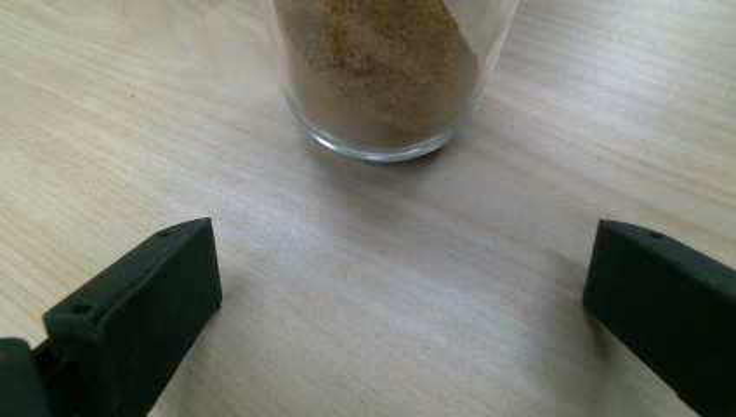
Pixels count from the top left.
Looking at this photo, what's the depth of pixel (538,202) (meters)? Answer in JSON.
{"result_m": 0.145}
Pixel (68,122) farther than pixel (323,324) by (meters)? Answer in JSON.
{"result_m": 0.039}
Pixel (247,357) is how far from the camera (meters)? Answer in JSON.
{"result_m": 0.117}
